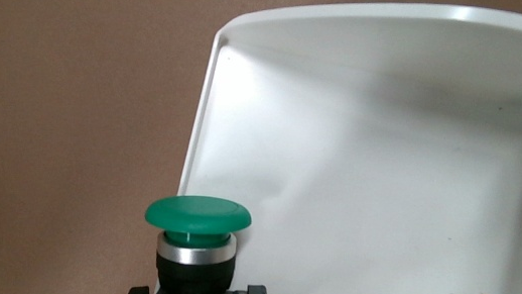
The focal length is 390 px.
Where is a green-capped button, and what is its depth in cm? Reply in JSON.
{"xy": [194, 221], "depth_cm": 13.3}
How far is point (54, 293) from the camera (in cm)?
25.8
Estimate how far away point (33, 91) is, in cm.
26.0
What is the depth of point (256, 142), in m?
0.175
